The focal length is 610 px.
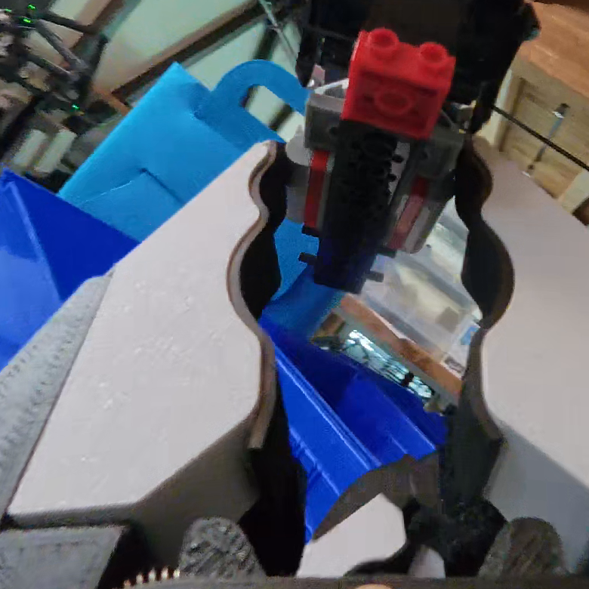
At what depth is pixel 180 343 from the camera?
86 millimetres

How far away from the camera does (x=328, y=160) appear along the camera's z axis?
0.413 ft

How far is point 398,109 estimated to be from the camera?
0.10m

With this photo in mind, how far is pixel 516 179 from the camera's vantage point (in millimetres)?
110

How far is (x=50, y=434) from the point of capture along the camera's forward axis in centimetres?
7.7

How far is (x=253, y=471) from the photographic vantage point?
0.08 m

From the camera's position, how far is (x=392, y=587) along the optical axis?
0.184 feet

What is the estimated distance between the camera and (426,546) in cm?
28.3
